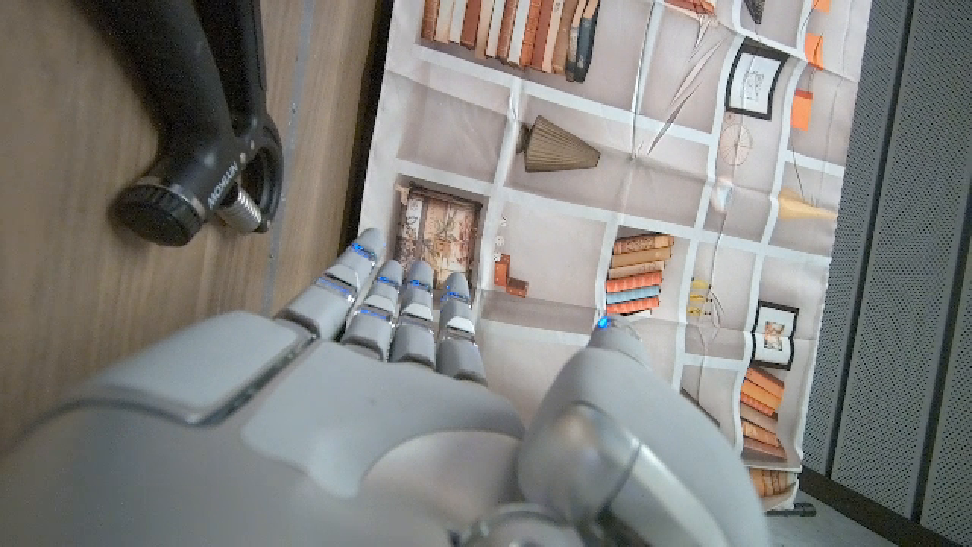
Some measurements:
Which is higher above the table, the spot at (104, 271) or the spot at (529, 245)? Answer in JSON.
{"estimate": "spot at (529, 245)"}
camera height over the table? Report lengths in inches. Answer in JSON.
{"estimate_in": 4.2}
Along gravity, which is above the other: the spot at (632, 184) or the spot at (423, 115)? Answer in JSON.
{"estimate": "spot at (632, 184)"}
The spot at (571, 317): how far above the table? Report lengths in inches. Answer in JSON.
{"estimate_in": 14.2}
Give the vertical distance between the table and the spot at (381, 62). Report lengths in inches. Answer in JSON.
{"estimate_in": 0.8}
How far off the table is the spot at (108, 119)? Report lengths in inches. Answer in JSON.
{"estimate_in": 0.0}
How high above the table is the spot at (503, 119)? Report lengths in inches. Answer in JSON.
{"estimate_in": 7.8}
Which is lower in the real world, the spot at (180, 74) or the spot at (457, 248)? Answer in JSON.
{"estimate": "spot at (180, 74)"}
